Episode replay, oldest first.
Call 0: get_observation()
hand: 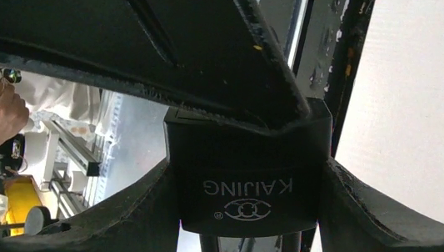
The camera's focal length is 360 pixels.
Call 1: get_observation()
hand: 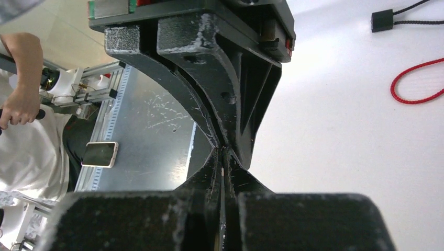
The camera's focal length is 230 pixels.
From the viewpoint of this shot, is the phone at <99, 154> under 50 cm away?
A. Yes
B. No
B. No
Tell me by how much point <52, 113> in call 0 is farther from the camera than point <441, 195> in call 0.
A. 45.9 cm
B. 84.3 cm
B. 84.3 cm
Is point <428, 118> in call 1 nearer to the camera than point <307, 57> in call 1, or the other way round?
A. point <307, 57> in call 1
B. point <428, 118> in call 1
B. point <428, 118> in call 1
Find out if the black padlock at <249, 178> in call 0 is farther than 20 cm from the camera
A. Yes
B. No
B. No
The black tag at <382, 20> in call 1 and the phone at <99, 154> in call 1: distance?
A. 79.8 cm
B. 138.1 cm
A. 79.8 cm
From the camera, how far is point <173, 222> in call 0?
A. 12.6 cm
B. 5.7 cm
A. 12.6 cm
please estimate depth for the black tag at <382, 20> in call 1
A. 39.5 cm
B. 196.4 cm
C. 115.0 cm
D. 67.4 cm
A. 39.5 cm
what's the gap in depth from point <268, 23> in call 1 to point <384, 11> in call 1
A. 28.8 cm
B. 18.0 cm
A. 28.8 cm
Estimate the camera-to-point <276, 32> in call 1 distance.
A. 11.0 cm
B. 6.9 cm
A. 11.0 cm
